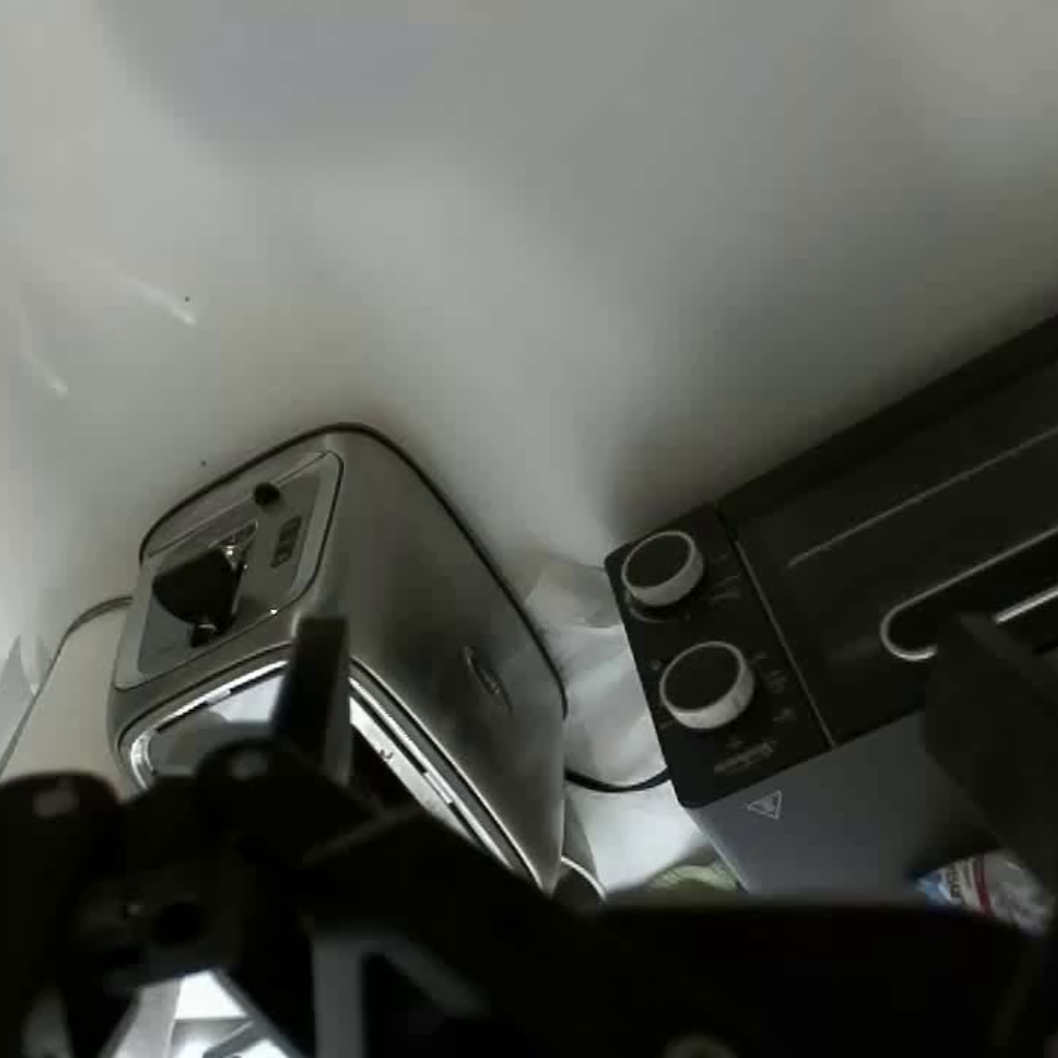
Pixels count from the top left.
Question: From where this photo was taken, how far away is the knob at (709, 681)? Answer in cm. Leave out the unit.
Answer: 50.7

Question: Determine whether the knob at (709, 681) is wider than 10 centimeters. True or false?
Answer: False

